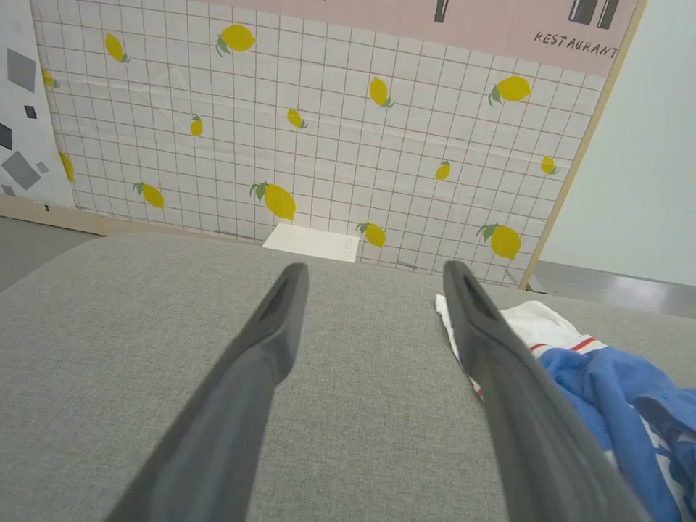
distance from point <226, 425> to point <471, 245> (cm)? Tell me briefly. Looks like 92.2 centimeters.
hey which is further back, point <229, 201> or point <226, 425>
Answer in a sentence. Point <229, 201> is the more distant one.
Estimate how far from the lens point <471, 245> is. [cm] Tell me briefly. Roughly 91.5 centimeters from the viewpoint.
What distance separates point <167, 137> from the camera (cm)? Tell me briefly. Close to 85.4 centimeters.
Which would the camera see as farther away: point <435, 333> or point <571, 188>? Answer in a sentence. I think point <571, 188>.
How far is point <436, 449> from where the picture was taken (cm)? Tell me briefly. 22.4 centimeters from the camera.
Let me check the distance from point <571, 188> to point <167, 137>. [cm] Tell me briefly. ~110.3 centimeters
